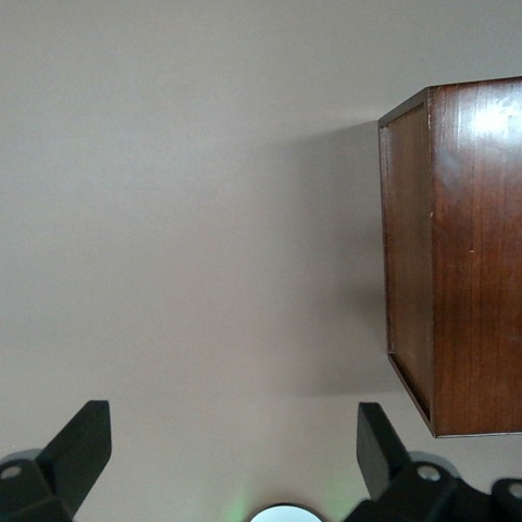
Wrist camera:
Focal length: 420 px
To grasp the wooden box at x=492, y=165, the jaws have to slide right.
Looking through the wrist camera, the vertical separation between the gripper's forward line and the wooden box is 13.3 centimeters up.
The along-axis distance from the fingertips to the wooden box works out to 22.5 centimeters.
